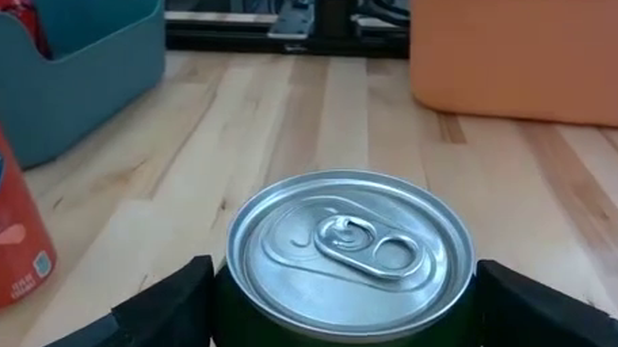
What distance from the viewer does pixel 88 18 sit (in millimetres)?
456

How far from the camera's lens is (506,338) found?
88 mm

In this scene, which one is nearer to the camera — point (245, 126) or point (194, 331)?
point (194, 331)

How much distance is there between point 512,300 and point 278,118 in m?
0.283

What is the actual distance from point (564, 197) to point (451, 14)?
0.475 feet

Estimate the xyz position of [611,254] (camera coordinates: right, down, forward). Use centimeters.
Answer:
(16.5, 4.4, 23.6)

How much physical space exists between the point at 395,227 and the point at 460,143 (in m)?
0.245

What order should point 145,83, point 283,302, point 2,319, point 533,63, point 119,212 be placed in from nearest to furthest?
point 283,302 → point 2,319 → point 119,212 → point 533,63 → point 145,83

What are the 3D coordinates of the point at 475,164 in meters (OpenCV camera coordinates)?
(0.114, -0.006, 0.303)

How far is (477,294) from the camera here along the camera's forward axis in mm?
98

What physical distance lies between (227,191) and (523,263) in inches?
6.94

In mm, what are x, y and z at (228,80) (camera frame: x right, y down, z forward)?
(-74, -84, 409)

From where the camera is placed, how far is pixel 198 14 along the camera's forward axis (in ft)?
1.847

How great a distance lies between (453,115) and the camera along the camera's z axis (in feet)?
1.176

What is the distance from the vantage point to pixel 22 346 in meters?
0.187

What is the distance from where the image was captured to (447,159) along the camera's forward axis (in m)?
0.308

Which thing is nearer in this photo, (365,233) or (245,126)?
(365,233)

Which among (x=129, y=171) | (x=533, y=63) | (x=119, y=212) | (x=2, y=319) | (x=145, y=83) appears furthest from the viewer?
(x=145, y=83)

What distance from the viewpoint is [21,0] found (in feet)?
1.008

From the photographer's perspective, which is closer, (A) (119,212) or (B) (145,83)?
(A) (119,212)

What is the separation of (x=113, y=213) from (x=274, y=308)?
0.683 ft

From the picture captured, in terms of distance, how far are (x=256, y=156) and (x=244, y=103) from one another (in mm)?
80

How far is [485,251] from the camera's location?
23.7cm
